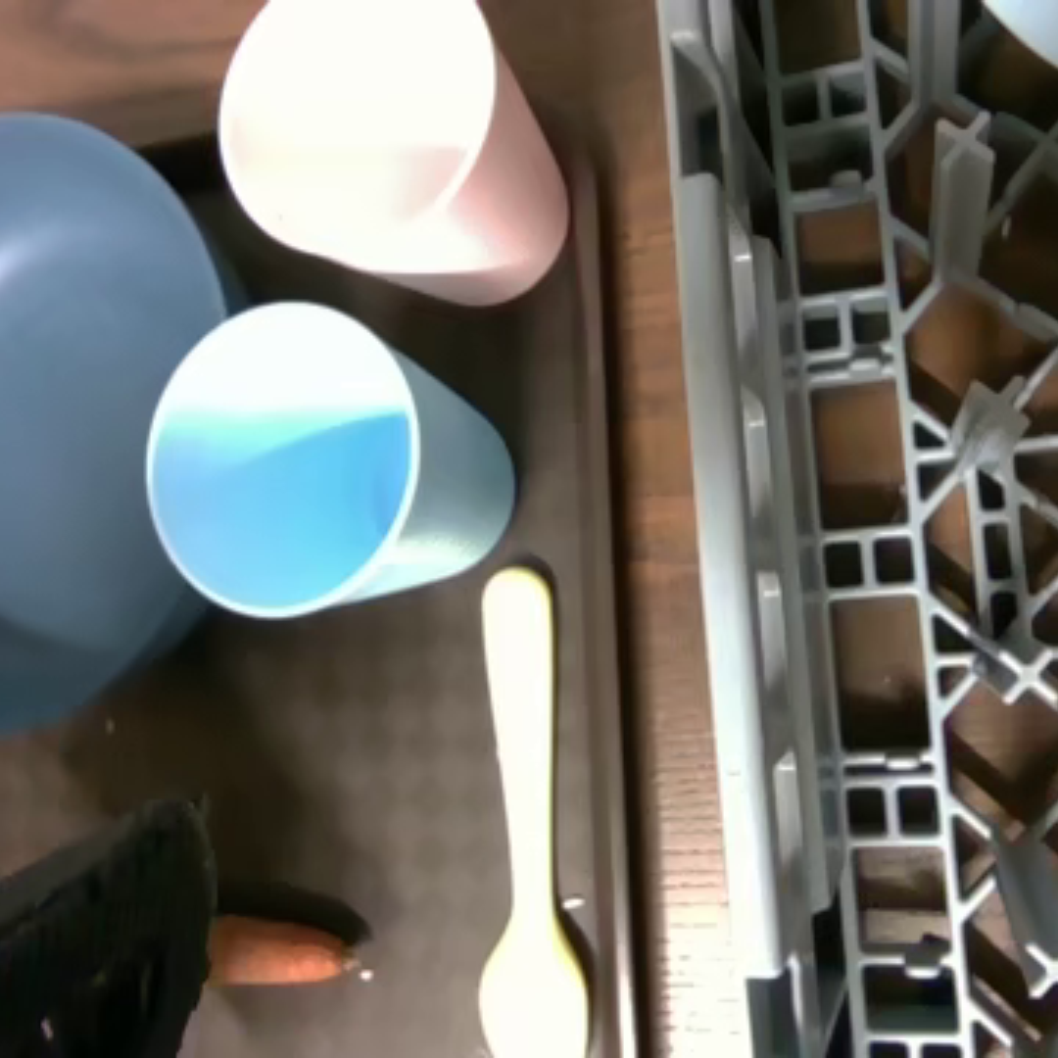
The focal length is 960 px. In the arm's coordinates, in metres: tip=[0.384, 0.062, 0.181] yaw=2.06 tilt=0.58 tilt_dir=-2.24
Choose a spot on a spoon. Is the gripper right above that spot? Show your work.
Spoon: pixel (536, 1012)
Where the gripper would land: (800, 739)
Gap right in the image ≈ -0.089 m
Gap up in the image ≈ -0.092 m
Image right, in the arm's axes = (cos(yaw), sin(yaw)) = (cos(2.06), sin(2.06)) = (-0.470, 0.883)
Image up, in the arm's axes = (-sin(yaw), cos(yaw)) = (-0.883, -0.470)
Move = gap right × image right + gap up × image up = -0.089 × (-0.470, 0.883) + (-0.092) × (-0.883, -0.470) = (0.123, -0.035) m
Target = tip + move = (0.384, 0.062) + (0.123, -0.035) = (0.507, 0.027) m
Distance to move = √(0.123² + (-0.035)²) = 0.128 m
Lined up (within 0.02 m)? 0.128 ≥ 0.02, so no
